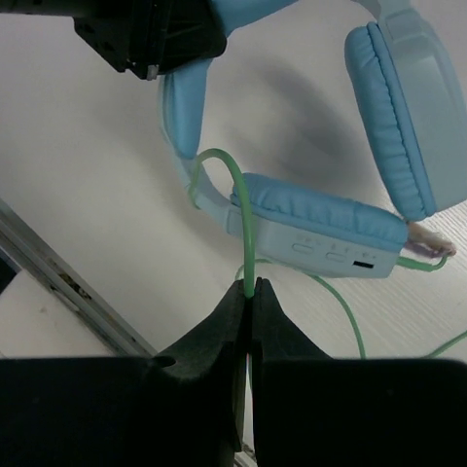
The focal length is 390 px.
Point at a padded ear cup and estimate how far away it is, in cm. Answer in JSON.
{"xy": [379, 97], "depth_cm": 20.5}
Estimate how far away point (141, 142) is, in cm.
39.8
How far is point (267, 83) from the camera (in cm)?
38.2
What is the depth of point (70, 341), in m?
0.41
